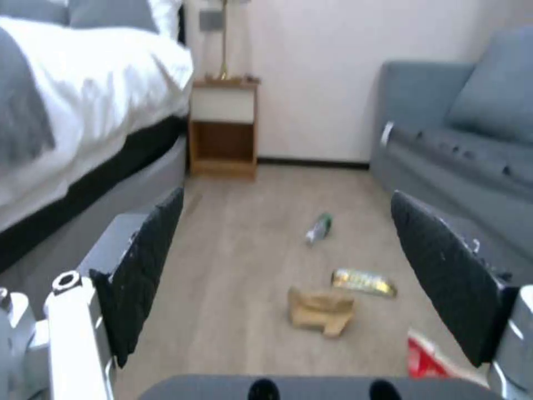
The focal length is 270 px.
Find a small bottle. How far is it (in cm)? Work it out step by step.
Position in the image: (318, 227)
Endpoints: (309, 242), (330, 215)
Size in the image = √((330 - 309)² + (242 - 215)²) = 34 px
Physical size ≈ 15.0 cm
Depth = focal length · physical size / size in the image = 270 · 15.0 / 34 = 119.1 cm
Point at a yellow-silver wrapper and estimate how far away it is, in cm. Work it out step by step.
Position in the image: (363, 282)
Endpoints: (331, 276), (395, 288)
Size in the image = √((395 - 331)² + (288 - 276)²) = 65 px
Physical size ≈ 21.0 cm
Depth = focal length · physical size / size in the image = 270 · 21.0 / 65 = 87.2 cm
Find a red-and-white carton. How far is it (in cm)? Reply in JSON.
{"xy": [431, 360], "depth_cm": 60.3}
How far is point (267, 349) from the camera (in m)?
0.697
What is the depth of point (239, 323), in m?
0.760
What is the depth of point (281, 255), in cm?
104.6
